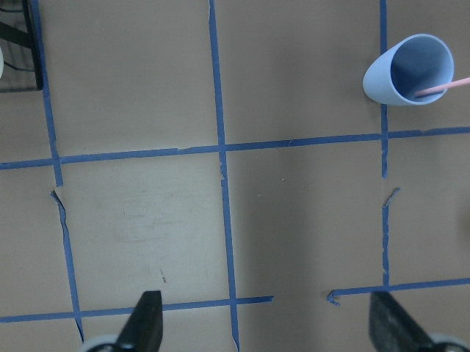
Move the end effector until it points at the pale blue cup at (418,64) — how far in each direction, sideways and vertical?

Right: 22.5 centimetres, up: 17.5 centimetres.

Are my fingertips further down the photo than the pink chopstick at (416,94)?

Yes.

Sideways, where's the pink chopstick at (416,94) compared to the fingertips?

Right: 21.8 centimetres.

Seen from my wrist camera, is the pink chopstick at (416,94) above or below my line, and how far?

Up: 13.3 centimetres.

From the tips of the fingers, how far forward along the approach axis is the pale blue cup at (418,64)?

30.1 centimetres.

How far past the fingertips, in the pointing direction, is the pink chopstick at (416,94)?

29.0 centimetres.

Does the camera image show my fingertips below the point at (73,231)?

Yes.

